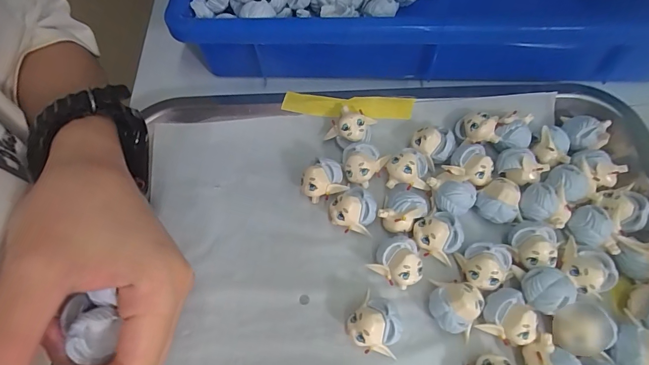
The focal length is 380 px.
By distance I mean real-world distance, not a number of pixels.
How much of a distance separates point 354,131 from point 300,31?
0.074m

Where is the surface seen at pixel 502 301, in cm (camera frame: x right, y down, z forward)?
(9.4, 6.3, 20.0)

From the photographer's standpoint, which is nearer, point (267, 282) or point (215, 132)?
point (267, 282)

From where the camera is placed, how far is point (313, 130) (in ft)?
0.896

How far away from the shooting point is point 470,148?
0.794 ft

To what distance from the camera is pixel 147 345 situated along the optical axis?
0.482ft

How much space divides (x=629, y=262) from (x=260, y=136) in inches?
9.38

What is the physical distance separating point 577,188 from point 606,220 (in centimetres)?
2.4

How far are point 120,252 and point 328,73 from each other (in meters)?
0.202

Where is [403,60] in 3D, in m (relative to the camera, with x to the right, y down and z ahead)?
(0.058, -0.089, 0.276)

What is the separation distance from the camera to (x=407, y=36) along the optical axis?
0.811ft

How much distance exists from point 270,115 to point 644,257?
0.241m

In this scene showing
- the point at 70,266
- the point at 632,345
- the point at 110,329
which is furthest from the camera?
the point at 632,345

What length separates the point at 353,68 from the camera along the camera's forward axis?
0.950 feet

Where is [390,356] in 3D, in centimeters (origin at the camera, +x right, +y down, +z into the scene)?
(3.5, 9.3, 20.3)

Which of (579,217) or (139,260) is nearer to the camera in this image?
(139,260)

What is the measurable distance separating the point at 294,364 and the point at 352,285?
55 millimetres

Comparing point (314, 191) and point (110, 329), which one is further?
point (314, 191)

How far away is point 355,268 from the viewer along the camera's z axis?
232 millimetres

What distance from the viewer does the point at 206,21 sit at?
0.835 ft

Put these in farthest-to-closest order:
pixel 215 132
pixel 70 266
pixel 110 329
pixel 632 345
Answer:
pixel 215 132 → pixel 632 345 → pixel 110 329 → pixel 70 266

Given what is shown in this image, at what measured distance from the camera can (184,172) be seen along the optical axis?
0.265 metres

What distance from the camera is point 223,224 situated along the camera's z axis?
0.247 meters
